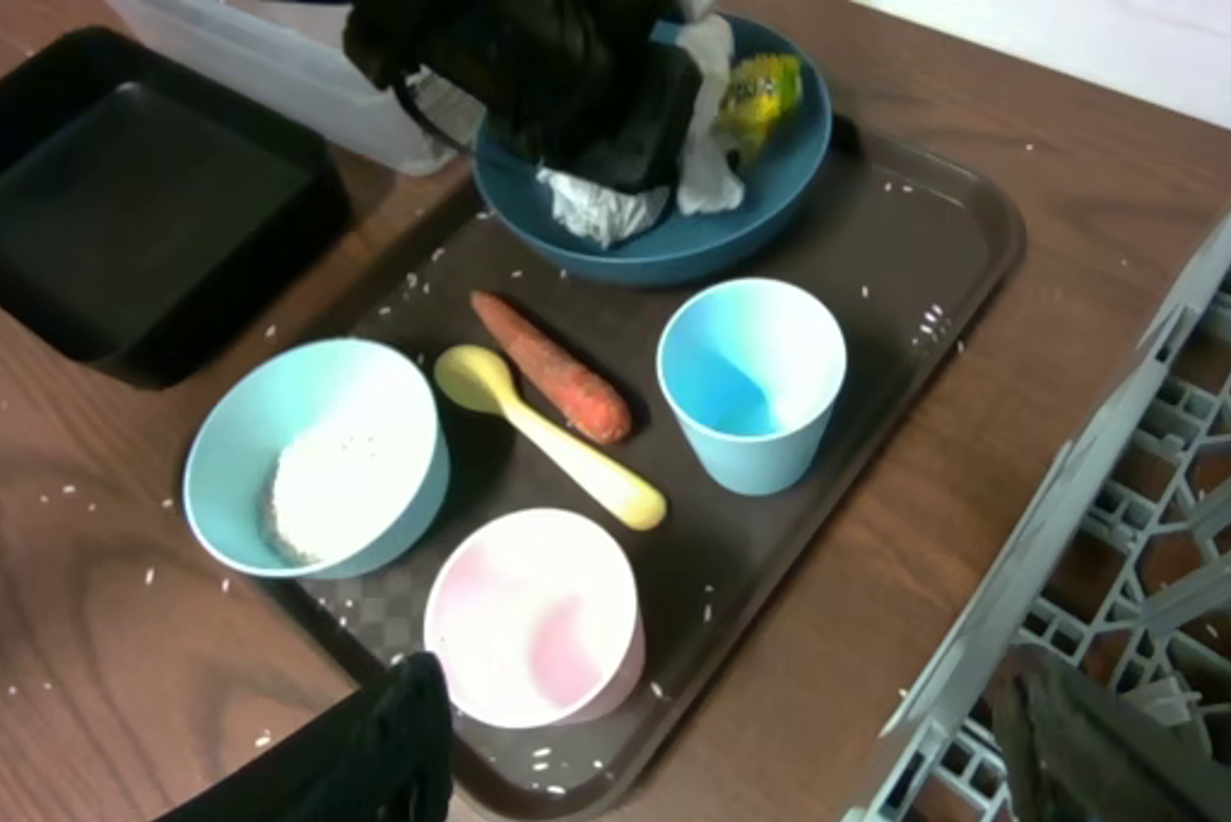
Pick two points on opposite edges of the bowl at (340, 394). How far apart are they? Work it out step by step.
Real size: about 12.4 cm
Edges: (189, 459), (446, 459)
Apparent size = 446 - 189 = 257 px
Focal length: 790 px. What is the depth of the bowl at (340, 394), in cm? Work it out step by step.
Distance from the camera = focal length * real size / apparent size = 790 * 12.4 / 257 = 38.1 cm
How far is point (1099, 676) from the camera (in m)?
0.317
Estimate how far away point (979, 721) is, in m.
0.313
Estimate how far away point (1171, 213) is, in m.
0.435
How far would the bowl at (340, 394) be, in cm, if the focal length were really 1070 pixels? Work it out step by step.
Distance from the camera = focal length * real size / apparent size = 1070 * 12.4 / 257 = 51.6 cm
